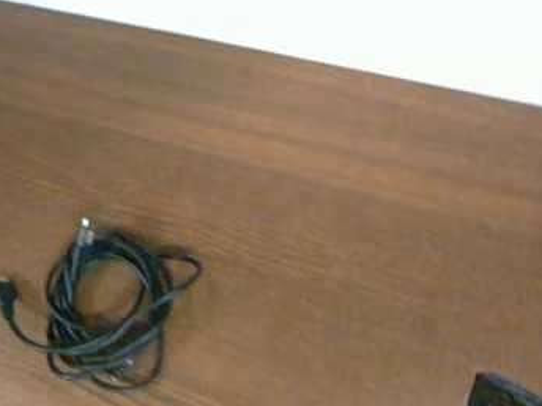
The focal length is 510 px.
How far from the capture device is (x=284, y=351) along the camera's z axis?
461mm

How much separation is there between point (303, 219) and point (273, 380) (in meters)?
0.16

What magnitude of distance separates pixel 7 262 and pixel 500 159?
512 mm

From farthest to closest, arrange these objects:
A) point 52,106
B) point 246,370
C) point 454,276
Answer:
point 52,106
point 454,276
point 246,370

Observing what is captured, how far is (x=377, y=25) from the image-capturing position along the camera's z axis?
0.53m

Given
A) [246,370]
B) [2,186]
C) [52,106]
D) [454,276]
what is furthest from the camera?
[52,106]

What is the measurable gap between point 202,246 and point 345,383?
0.600ft

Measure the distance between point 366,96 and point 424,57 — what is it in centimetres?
6.9

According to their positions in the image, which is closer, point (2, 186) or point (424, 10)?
point (424, 10)

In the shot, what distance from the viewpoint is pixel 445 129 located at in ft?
1.81

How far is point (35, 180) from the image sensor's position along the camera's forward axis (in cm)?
54.1

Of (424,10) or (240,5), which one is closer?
(424,10)

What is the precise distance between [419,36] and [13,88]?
0.47 metres

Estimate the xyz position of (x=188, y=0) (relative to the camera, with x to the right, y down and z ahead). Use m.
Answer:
(-0.093, -0.226, 0.565)

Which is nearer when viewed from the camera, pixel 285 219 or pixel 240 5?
pixel 285 219

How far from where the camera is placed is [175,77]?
0.59 m

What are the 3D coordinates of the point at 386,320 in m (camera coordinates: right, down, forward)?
(0.103, 0.106, 0.471)

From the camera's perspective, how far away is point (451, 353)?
1.502 ft

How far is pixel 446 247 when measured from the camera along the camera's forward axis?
498 mm

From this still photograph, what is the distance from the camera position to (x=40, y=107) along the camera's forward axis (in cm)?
58.1

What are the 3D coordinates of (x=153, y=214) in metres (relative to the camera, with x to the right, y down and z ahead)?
(-0.122, 0.012, 0.520)

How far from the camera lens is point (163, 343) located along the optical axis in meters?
0.46

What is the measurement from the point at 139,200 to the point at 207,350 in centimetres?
17.1
